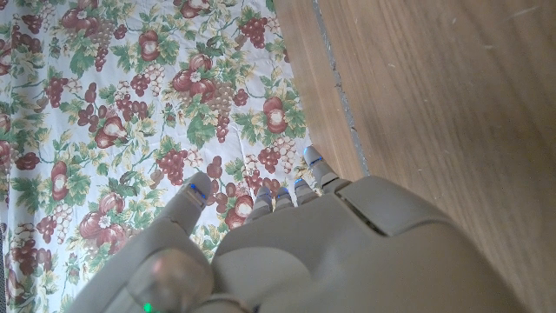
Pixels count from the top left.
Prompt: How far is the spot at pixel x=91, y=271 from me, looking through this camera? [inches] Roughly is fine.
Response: 19in

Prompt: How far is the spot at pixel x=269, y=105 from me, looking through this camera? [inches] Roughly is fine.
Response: 21in

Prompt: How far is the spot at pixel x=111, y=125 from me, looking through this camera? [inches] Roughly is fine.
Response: 21in

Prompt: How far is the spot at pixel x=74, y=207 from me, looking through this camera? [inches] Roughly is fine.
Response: 20in

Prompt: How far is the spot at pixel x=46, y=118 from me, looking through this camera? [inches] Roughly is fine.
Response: 22in

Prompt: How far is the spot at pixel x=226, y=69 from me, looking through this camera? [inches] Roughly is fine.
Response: 22in

